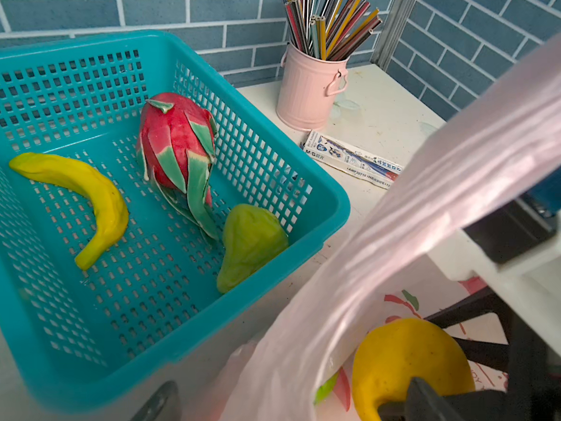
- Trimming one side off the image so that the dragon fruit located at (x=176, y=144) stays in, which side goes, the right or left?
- right
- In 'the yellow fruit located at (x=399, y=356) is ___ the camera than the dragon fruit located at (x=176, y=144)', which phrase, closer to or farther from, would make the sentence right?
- closer to
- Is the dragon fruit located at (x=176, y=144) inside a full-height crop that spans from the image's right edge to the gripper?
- no
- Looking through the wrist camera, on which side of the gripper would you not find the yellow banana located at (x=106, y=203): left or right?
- right
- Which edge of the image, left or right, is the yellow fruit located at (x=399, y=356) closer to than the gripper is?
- right
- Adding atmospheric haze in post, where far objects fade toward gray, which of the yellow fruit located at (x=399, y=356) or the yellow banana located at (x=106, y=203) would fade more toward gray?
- the yellow banana
